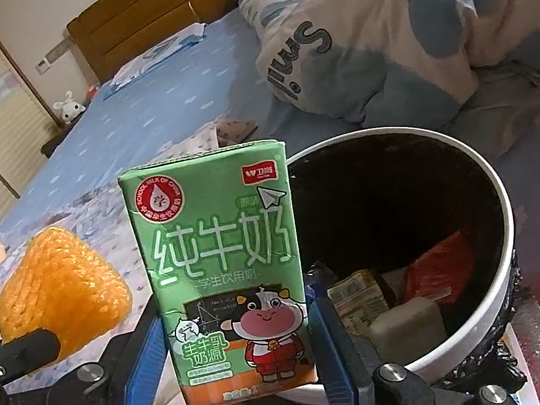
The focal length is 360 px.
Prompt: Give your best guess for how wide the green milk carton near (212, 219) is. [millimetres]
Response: 43 millimetres

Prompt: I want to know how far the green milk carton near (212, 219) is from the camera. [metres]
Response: 0.10 metres

